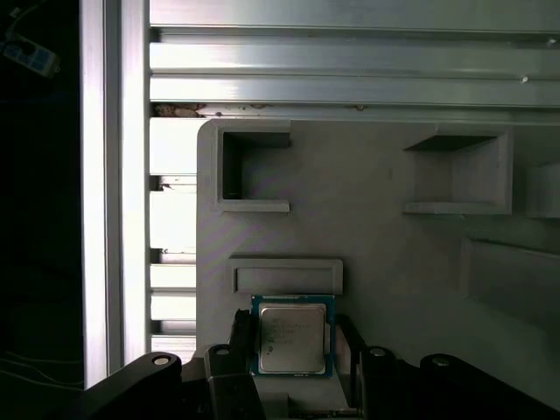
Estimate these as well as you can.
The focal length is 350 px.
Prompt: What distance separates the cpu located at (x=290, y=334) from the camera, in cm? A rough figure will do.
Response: 15 centimeters

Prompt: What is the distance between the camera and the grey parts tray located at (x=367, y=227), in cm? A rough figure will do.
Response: 18 centimeters

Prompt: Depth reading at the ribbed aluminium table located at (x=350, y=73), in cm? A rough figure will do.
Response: 19 centimeters

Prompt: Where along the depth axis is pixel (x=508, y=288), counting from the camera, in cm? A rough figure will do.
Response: 15 centimeters

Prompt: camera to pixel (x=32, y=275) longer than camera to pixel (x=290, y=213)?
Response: Yes

